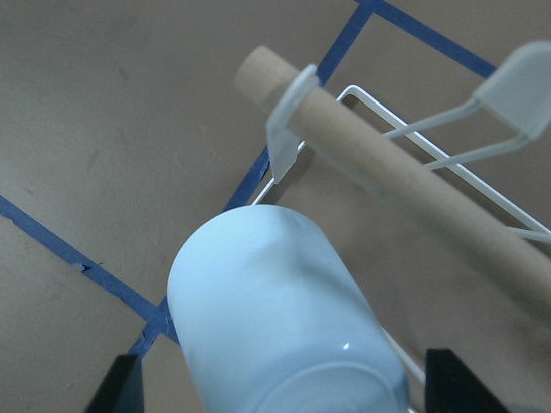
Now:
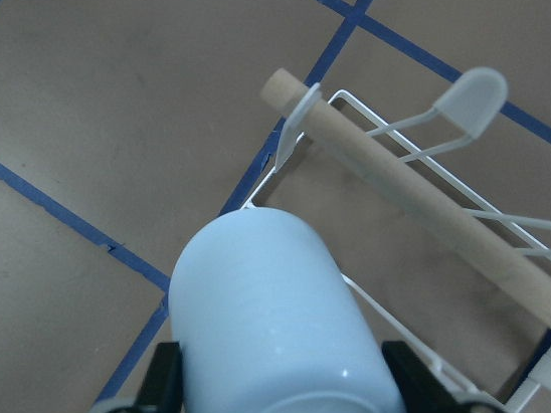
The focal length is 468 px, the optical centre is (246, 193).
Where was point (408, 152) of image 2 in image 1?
[434, 158]
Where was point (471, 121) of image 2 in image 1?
[528, 113]
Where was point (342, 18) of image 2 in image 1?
[356, 4]
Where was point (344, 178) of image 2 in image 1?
[357, 190]
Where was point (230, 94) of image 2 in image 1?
[225, 92]
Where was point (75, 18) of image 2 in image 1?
[53, 6]
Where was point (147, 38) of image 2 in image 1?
[132, 28]
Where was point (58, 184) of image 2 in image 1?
[29, 193]
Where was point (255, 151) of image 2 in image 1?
[253, 157]
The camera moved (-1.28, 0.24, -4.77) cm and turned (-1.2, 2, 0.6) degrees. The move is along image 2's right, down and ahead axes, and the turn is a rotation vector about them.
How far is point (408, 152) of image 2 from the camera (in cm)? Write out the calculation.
In image 1: (434, 158)
Lens distortion: small
Without the rotation = (434, 158) rotated by (1.2, -2, -0.6) degrees = (415, 147)
Shift in x = 415 - 408 = 7 px, too small to triangulate
Depth by eye ≈ 33.2 cm
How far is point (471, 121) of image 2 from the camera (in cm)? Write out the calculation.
In image 1: (528, 113)
Lens distortion: small
Without the rotation = (528, 113) rotated by (1.2, -2, -0.6) degrees = (506, 102)
Shift in x = 506 - 471 = 35 px
Pixels from centre = 506 - 246 = 260 px
Depth = (focal length * move right - pixels from centre * move ahead) / shift = (468 * (-1.28) - 260 * (-4.77)) / 35 = (-599.04 - (-1240.2)) / 35 = 641.16 / 35 = 18.3 cm
